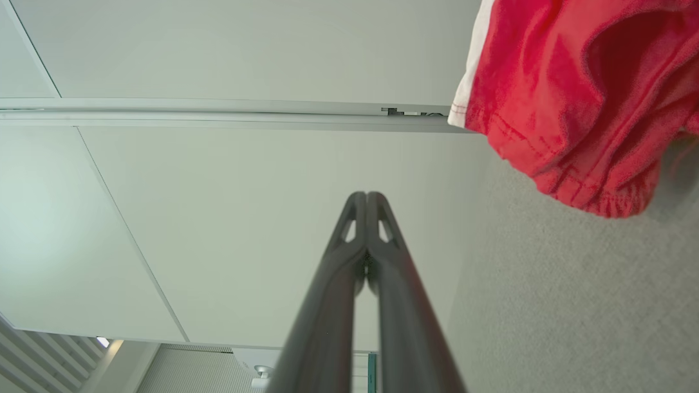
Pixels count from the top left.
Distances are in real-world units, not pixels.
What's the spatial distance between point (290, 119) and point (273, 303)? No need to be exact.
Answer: about 0.74 m
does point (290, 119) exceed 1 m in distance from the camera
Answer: no
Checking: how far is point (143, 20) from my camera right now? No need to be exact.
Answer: about 0.63 m
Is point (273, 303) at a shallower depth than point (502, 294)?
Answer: no
